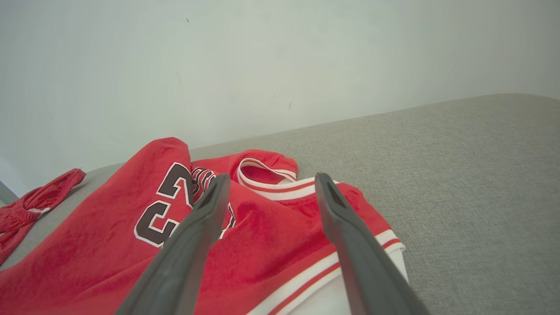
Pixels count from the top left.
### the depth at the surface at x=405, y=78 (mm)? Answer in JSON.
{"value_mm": 486}

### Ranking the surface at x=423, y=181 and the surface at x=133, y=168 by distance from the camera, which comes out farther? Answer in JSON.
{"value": "surface at x=133, y=168"}

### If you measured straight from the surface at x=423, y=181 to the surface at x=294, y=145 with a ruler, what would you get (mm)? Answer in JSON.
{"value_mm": 184}

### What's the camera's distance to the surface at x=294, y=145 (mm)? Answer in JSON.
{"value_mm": 345}

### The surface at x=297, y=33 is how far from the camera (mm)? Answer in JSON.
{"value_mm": 464}

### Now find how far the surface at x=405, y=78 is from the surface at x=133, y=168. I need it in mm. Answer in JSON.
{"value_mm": 554}

